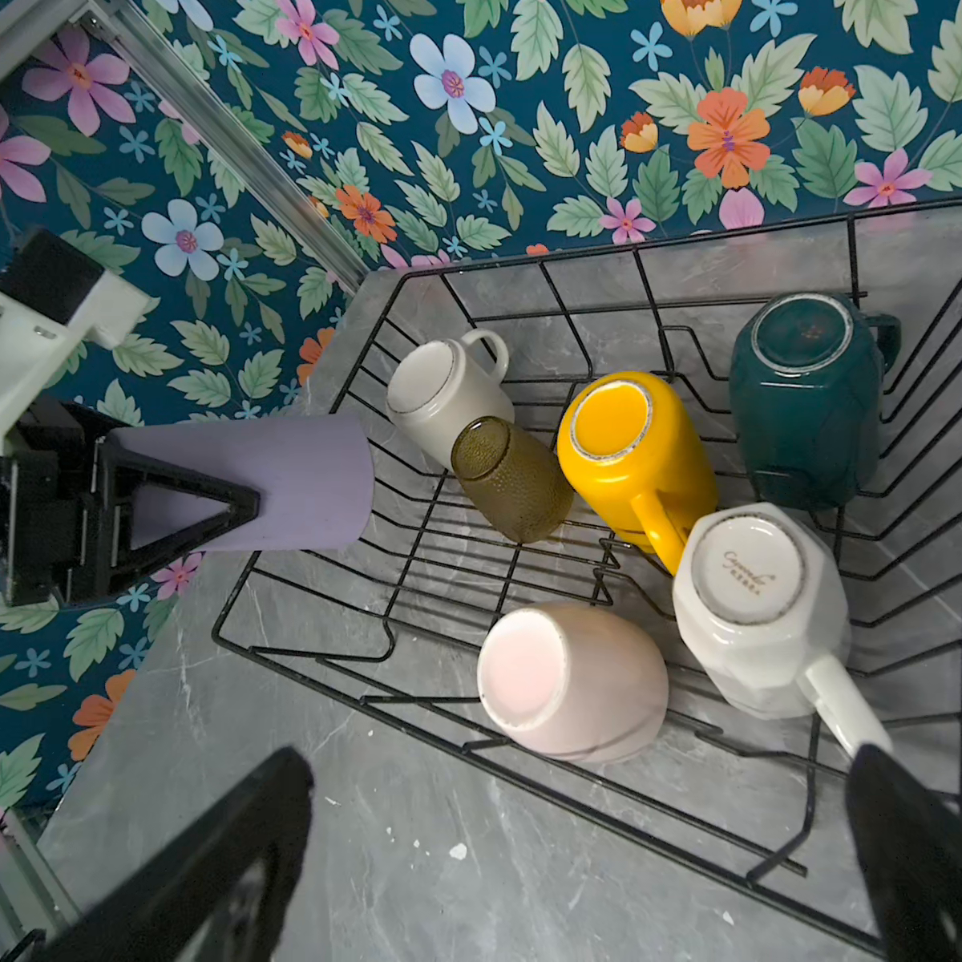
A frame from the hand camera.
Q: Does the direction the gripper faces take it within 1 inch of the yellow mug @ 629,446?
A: No.
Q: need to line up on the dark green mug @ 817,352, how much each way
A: Right: 4.7 inches, then up: 0.8 inches.
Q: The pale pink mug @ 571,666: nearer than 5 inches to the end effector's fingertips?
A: No.
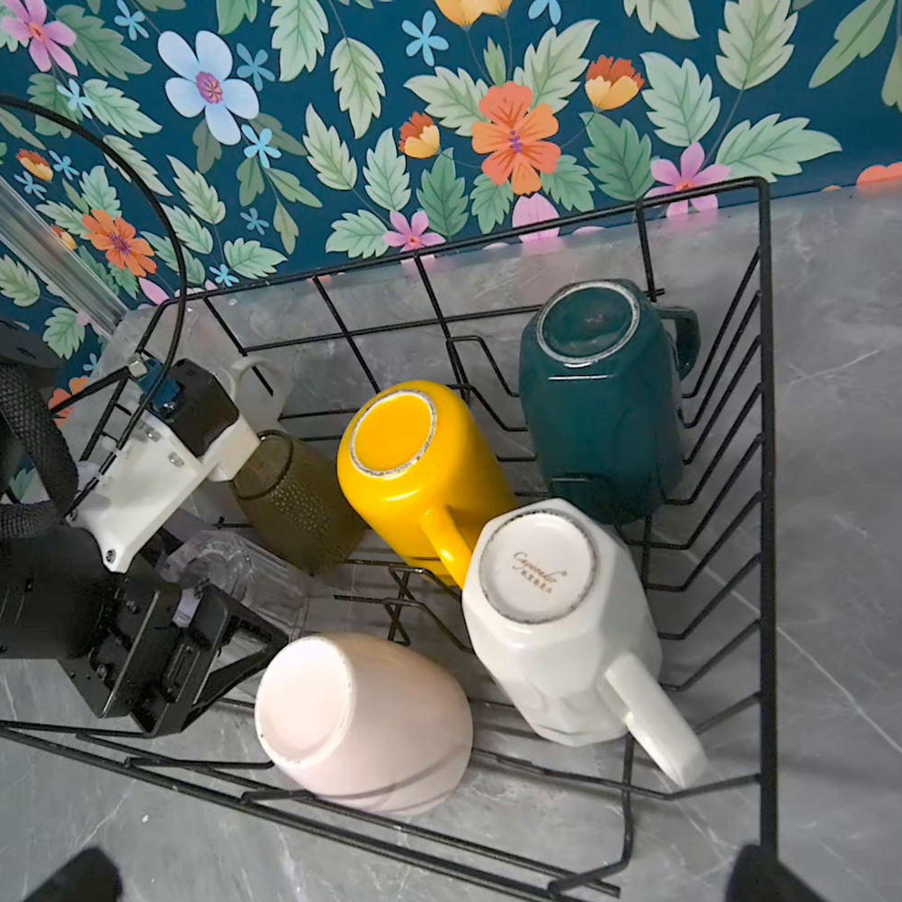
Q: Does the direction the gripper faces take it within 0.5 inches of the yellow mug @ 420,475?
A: No.
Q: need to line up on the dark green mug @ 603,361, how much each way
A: Right: 3.3 inches, then up: 1.2 inches.
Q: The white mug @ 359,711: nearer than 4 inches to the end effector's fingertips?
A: No.
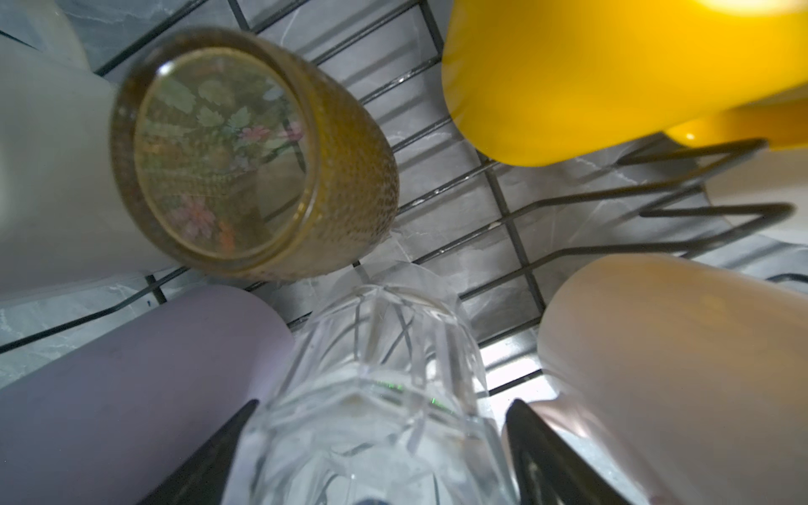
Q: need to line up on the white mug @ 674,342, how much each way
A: Right: 3.2 inches, then up: 1.2 inches.
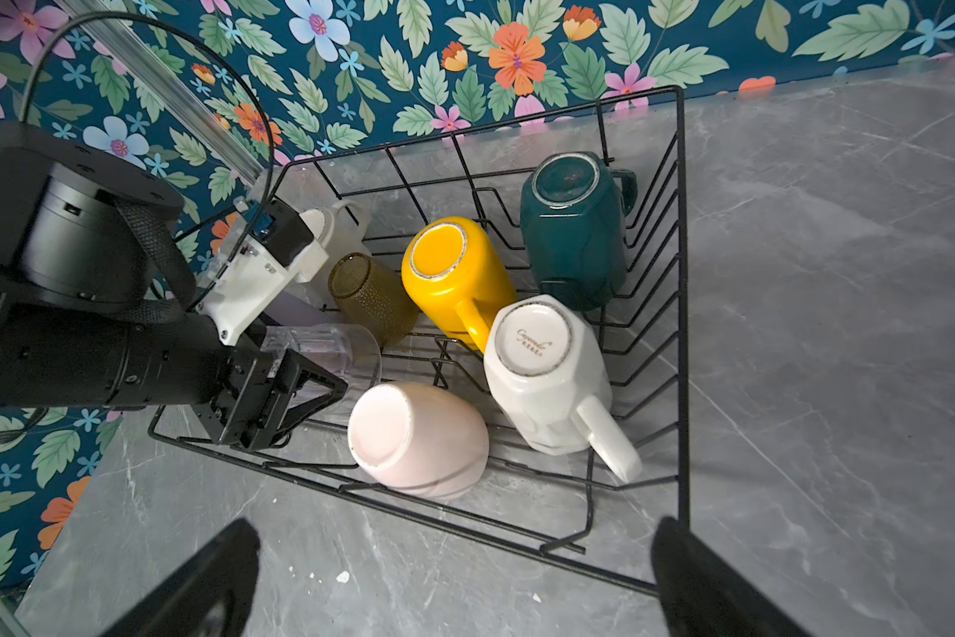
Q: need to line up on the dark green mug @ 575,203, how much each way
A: Right: 3.4 inches, then up: 1.2 inches.
